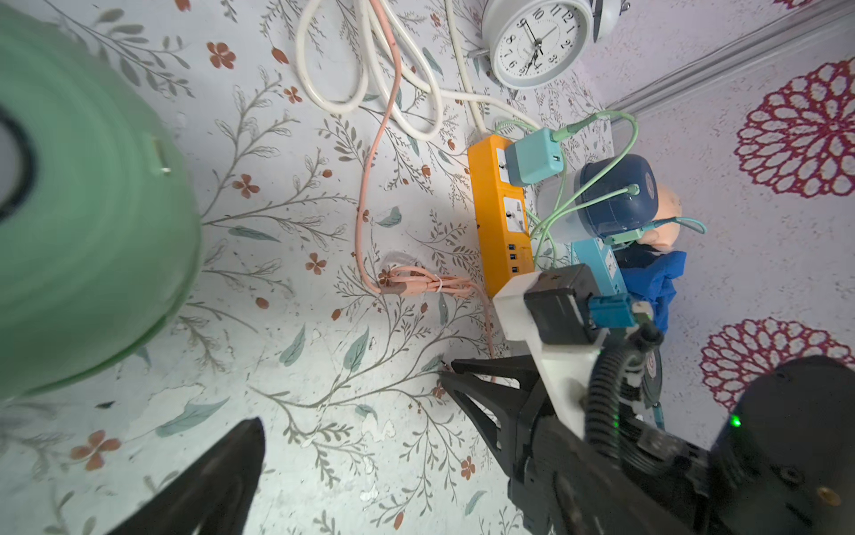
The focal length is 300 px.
- tool tip to the orange power strip seen at (500,201), in tool frame
[a] right: 3.7 in, up: 0.2 in, forward: 9.1 in
[b] left: 3.7 in, up: 0.2 in, forward: 9.1 in
- [a] right: 3.7 in, up: 0.2 in, forward: 9.1 in
- Depth of the alarm clock seen at (539,34) from the viewer?
[a] 49.9 in
[b] 12.3 in
[c] 24.8 in
- [b] 12.3 in
- Is the alarm clock seen at (539,34) on the left or right of the gripper as seen in the photo?
[a] right
[b] left
- [a] right
- Vertically, in the gripper's view, how far is the alarm clock seen at (539,34) from the jaws' center line?
[a] down: 5.9 in
[b] up: 5.9 in
- [b] up: 5.9 in
